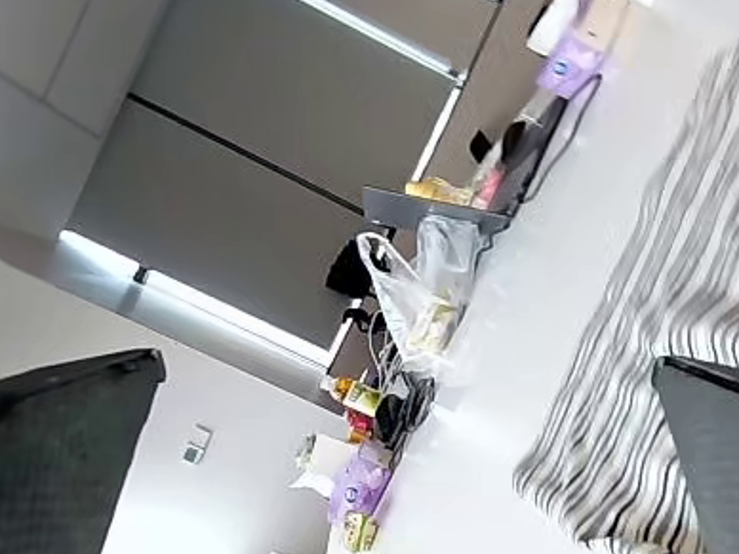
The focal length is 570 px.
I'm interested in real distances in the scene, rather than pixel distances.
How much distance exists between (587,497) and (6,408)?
0.27 metres

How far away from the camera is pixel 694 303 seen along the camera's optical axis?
26.2cm

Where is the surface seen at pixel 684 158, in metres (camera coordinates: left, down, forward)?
(-0.200, -0.075, 0.360)

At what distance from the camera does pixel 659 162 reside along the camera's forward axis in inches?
15.90

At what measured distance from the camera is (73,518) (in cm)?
7.2

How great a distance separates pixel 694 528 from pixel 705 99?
294 mm

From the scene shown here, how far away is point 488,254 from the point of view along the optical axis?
40.11 inches

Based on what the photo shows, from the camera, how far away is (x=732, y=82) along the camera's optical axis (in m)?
0.34

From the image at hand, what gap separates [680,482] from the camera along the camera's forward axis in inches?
8.01

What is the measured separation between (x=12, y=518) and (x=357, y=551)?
0.81m

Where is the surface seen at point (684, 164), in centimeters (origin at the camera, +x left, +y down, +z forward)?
(-19.8, -7.0, 35.5)

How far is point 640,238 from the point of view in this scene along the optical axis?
37.1 cm

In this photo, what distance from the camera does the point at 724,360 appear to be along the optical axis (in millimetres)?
209

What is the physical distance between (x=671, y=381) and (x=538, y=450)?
299 mm

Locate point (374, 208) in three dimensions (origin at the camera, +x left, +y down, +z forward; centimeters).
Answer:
(-1.0, -12.2, 106.4)

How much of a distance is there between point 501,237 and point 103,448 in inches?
36.19

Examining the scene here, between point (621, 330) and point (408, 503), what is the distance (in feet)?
1.47

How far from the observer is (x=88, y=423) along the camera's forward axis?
0.08 meters
